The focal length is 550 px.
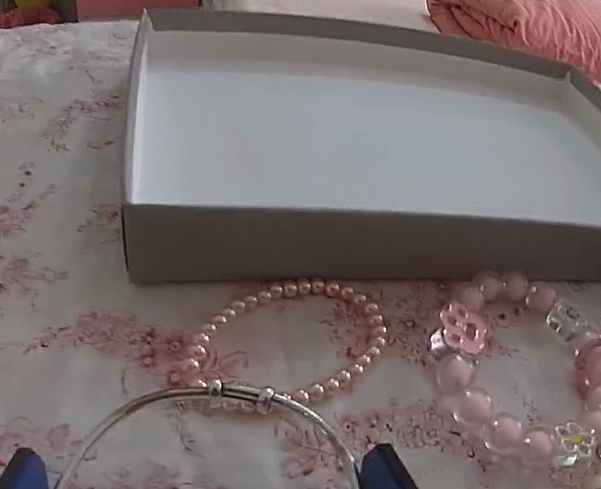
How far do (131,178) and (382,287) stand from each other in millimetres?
100

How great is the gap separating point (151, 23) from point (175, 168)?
0.134m

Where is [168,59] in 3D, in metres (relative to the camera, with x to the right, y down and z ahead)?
(-0.078, -0.117, 0.323)

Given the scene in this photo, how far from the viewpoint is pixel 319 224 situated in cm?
18.1

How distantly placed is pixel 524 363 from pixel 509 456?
4.1cm

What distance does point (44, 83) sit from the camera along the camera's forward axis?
0.299m

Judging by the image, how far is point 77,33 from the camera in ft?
1.211

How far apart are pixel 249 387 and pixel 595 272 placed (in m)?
0.168

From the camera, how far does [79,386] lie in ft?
0.498

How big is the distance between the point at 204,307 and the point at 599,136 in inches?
12.96

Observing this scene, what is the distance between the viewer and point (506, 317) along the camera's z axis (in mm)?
207

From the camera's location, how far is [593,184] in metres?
0.308

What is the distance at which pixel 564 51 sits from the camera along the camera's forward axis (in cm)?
112.2

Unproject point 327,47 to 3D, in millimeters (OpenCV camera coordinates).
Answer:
(21, -131, 350)

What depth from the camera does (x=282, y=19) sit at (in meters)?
0.337

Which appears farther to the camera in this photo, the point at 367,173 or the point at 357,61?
the point at 357,61

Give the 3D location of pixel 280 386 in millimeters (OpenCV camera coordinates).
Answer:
(-6, 44, 166)

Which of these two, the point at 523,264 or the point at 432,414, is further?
the point at 523,264

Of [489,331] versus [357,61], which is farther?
[357,61]

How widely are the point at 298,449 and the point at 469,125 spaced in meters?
0.245

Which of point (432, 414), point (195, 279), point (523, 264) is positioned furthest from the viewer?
point (523, 264)

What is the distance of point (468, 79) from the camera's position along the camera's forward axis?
377 mm

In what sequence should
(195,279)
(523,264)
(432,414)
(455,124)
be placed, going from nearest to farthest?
(432,414), (195,279), (523,264), (455,124)
